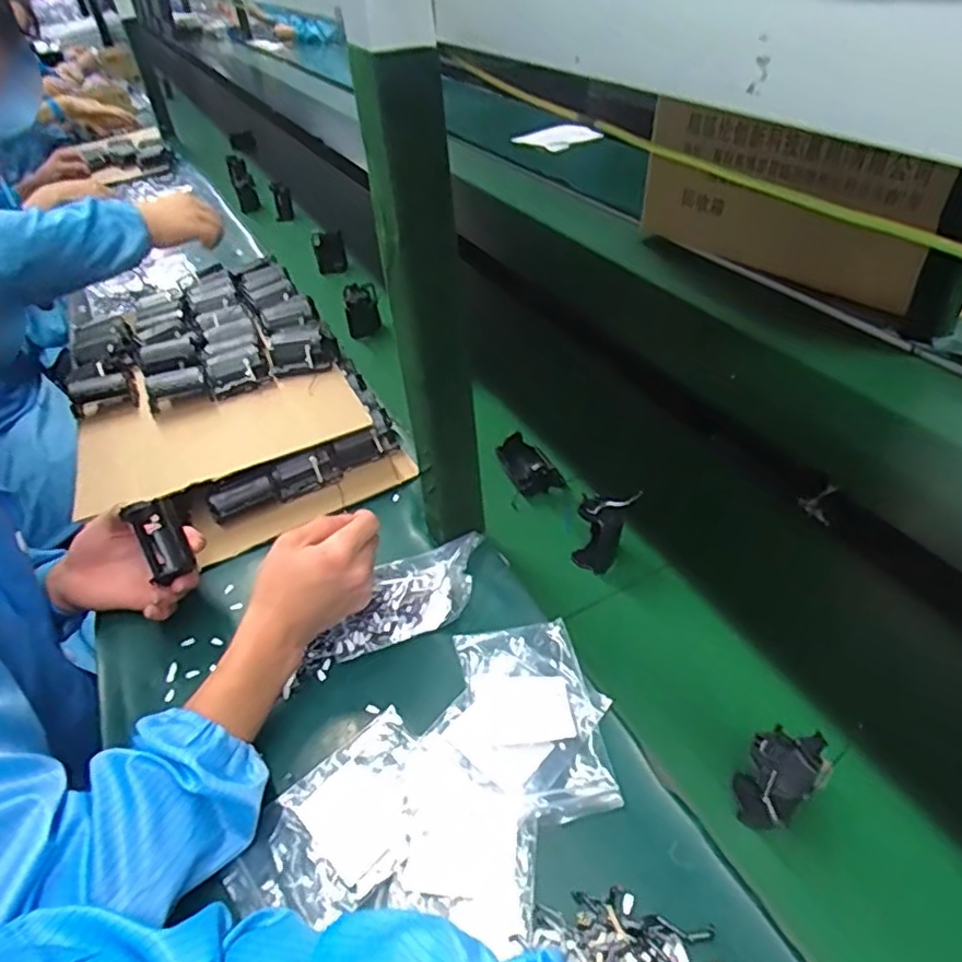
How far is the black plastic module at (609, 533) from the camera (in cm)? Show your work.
Edge pixels: (635, 493), (602, 575)
True size ≈ 8.1 cm
Size in the image = sqrt((635 - 602)^2 + (575 - 493)^2) = 88 px
Focal length ≈ 670 px
Distance = focal length * true size / size in the image = 670 * 8.1 / 88 = 61.7 cm
